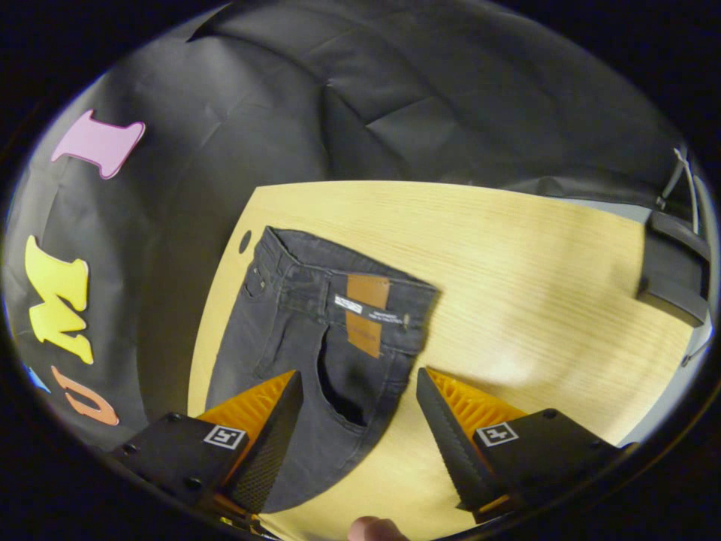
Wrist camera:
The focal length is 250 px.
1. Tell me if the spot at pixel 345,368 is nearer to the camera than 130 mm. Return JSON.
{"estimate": false}
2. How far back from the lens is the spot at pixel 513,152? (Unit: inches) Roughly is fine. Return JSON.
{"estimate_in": 26}
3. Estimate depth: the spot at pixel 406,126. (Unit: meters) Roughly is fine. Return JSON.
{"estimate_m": 0.66}
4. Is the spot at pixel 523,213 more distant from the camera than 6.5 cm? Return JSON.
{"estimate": true}
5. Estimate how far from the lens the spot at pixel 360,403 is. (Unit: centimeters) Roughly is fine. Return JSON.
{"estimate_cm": 14}
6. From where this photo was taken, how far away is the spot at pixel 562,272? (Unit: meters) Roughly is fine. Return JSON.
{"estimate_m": 0.10}
